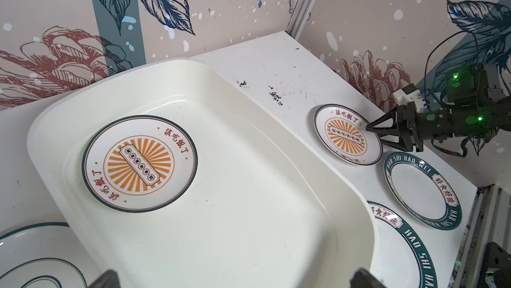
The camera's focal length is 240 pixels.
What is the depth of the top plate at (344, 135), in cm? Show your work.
True span ≈ 18.5 cm
Edge pixels: (320, 107), (375, 162)
Span in the image = sqrt((375 - 320)^2 + (162 - 107)^2) = 78 px
Depth = focal length * true span / span in the image = 240 * 18.5 / 78 = 56.9 cm
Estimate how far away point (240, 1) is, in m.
0.644
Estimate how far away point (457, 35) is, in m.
0.565
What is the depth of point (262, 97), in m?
0.604
